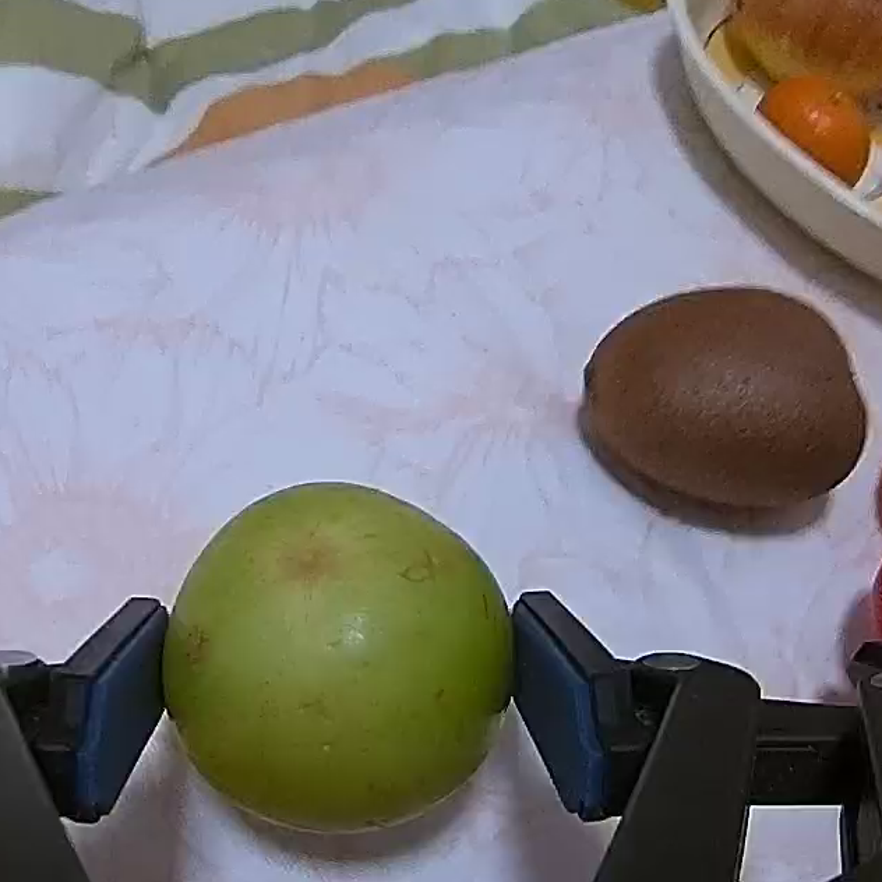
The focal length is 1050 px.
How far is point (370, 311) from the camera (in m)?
0.250
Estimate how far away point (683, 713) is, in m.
0.095
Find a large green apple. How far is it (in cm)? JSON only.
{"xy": [339, 642], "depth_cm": 13.2}
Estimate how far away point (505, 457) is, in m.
0.229
